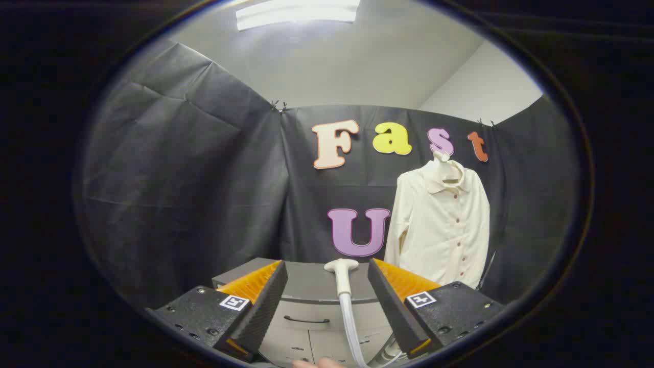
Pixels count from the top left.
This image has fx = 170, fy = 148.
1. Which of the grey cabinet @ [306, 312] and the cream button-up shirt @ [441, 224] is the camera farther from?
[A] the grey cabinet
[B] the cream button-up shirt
[B] the cream button-up shirt
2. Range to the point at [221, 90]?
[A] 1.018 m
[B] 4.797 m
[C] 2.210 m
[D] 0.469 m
[D] 0.469 m
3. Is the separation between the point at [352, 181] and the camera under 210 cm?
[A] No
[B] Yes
[B] Yes
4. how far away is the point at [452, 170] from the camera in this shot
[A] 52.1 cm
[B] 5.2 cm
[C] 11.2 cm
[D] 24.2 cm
[A] 52.1 cm
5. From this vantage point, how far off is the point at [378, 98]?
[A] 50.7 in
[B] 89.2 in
[B] 89.2 in
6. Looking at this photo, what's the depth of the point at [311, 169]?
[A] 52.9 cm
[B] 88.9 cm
[B] 88.9 cm
